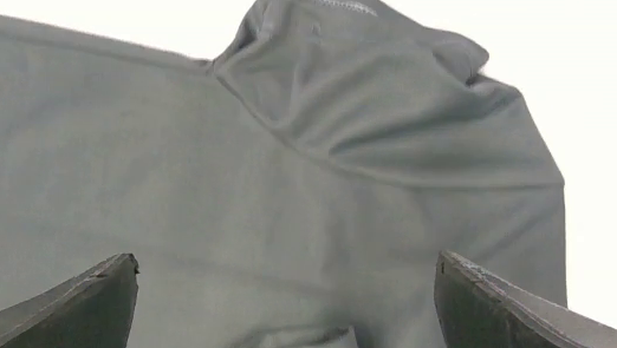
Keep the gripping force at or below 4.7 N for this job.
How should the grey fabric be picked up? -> Pinch a raised fold gently
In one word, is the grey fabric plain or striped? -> Plain
In this picture, how far from the camera is point (137, 341)? -> 10.4 in.
Tell me the distance from the viewpoint to point (13, 24). -> 11.9 in.
Let me know the depth of the shirt at (286, 217). -> 10.6 in.
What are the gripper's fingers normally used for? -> They are used for grasping and holding objects.
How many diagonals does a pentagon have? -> Five diagonals
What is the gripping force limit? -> The gripping force limit is 4.7 N.
